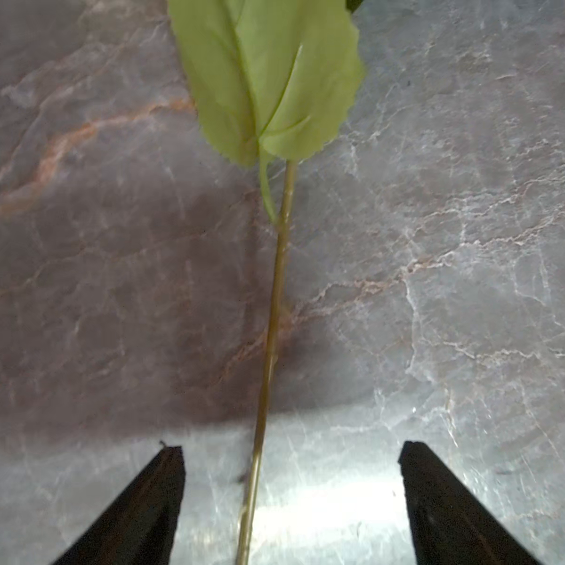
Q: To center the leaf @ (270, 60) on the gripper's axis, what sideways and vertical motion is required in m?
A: Left 0.01m and up 0.10m
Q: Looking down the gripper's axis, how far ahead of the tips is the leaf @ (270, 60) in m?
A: Approx. 0.07m
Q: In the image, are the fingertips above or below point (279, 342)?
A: Below
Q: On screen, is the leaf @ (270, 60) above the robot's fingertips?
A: Yes
